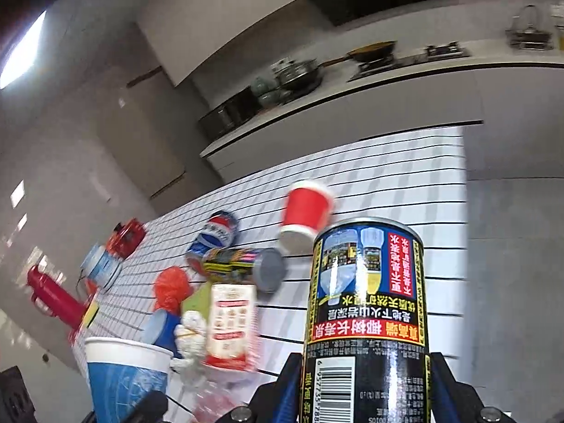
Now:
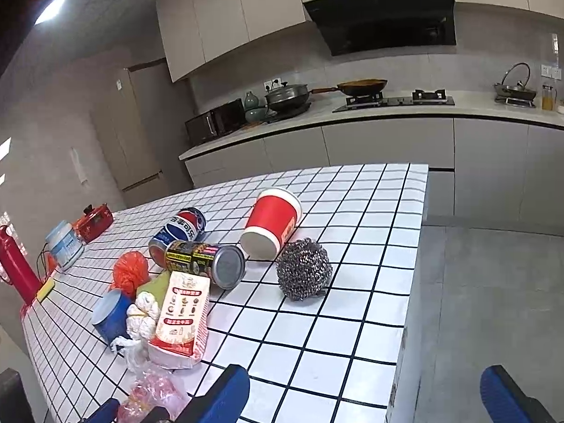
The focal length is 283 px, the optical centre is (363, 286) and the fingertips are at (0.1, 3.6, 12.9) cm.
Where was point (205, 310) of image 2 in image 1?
[253, 319]
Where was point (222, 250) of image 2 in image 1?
[262, 256]
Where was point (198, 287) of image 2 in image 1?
[243, 297]
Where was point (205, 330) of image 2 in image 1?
[257, 339]
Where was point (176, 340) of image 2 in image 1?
[229, 354]
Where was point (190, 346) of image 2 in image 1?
[244, 359]
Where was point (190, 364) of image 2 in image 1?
[247, 376]
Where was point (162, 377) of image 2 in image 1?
[219, 396]
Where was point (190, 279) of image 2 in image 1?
[233, 289]
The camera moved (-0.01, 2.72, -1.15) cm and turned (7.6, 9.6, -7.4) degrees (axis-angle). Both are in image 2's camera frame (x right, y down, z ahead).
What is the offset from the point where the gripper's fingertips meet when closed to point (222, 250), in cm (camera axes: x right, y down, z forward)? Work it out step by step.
Same point in image 1: (262, 256)
Lens distortion: large, but it has little effect on this depth
With the camera's turn undone = (262, 256) rotated by (-7.6, -9.6, 7.4) degrees = (209, 276)
Parallax in y = 276 - 250 = 26 px
Pixels from centre = 276 - 286 = -10 px
Depth = (focal length * move down - pixels from centre * move ahead) / parallax = (283 * 2.72 - (-10) * (-1.15)) / 26 = (769.76 - 11.5) / 26 = 758.26 / 26 = 29.2 cm
Right of the camera ≈ -16.0 cm
Down from the camera ≈ -4.1 cm
From the fingertips = (right, down, depth) - fingertips = (-16.0, -4.1, 29.2) - (0.1, 3.6, 12.9) = (-16.1, -7.7, 16.3) cm
If I closed now, would that point be between the fingertips? no
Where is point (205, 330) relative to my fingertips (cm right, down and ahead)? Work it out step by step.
Same point in image 1: (257, 339)
Lens distortion: too large to triangulate
Depth ≈ 26.6 cm
Right of the camera ≈ -16.8 cm
Down from the camera ≈ 4.7 cm
From the fingertips = (right, down, depth) - fingertips = (-16.8, 4.7, 26.6) - (0.1, 3.6, 12.9) = (-16.9, 1.1, 13.7) cm
If I closed now, would that point be between the fingertips? no
